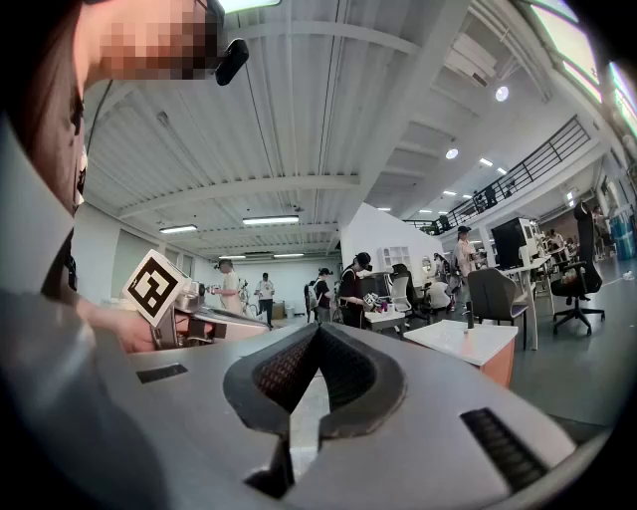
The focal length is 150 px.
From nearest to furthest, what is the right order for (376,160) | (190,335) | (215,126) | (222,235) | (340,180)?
(190,335)
(215,126)
(376,160)
(340,180)
(222,235)

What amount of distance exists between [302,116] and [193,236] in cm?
462.3

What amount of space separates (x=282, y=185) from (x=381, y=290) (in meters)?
2.771

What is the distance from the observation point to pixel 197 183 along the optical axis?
6.850ft

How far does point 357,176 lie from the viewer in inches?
93.49

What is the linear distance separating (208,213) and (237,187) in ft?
4.984

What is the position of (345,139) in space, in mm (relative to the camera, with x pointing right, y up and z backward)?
(365, 1473, -1713)

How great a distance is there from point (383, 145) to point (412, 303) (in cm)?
249.8

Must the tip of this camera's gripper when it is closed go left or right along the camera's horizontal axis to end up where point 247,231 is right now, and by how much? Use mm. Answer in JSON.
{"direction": "left", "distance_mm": 2069}

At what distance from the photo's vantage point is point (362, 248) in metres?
4.316

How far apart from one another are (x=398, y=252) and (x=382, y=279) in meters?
1.971

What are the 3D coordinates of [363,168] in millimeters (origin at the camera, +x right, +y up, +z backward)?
(720, 1301, -2156)

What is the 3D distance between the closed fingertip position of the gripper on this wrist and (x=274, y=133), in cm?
213.6

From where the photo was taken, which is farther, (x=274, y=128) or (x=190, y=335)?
(x=274, y=128)

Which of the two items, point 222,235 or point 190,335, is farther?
point 222,235

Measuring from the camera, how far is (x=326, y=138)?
169.1cm

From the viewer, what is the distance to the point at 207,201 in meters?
2.610

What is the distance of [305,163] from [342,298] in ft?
6.451

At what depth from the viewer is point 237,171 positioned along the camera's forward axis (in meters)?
2.047

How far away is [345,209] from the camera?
3.365m

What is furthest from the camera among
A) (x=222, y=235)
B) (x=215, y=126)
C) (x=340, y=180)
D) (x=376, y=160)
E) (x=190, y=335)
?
(x=222, y=235)

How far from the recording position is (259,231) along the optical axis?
416.7cm

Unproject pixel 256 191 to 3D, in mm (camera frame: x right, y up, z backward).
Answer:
(-992, 944, -2207)

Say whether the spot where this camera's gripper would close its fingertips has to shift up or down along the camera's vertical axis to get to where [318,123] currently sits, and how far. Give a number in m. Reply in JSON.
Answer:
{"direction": "up", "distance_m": 1.565}

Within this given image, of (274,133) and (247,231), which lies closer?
(274,133)

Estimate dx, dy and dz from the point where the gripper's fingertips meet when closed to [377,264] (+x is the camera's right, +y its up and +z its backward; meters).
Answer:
(1.762, -0.352, -4.143)

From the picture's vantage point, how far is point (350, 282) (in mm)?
1633
